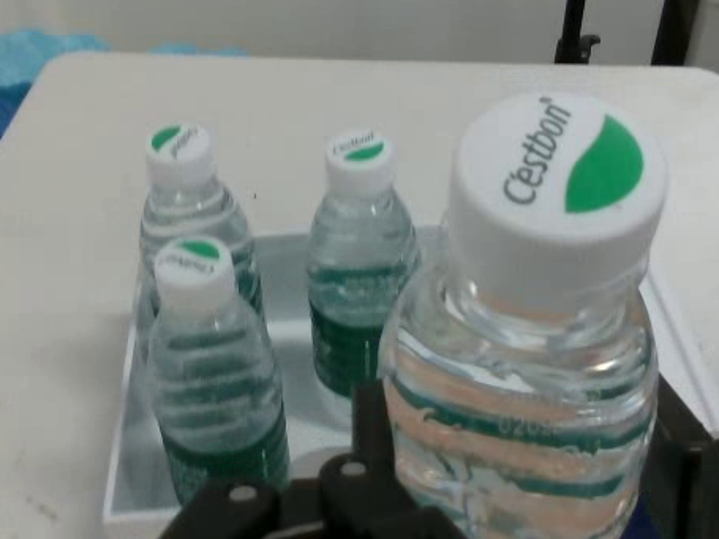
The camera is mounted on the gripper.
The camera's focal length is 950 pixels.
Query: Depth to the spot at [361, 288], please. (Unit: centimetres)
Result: 47.8 centimeters
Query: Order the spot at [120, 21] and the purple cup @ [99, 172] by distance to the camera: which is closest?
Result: This photo doesn't show any purple cup.
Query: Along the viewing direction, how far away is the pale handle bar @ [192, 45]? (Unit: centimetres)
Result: I can't spot any pale handle bar.
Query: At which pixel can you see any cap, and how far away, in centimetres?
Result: [558, 188], 14.6 centimeters
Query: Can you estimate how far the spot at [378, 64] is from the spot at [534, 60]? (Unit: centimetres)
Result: 47.8 centimeters
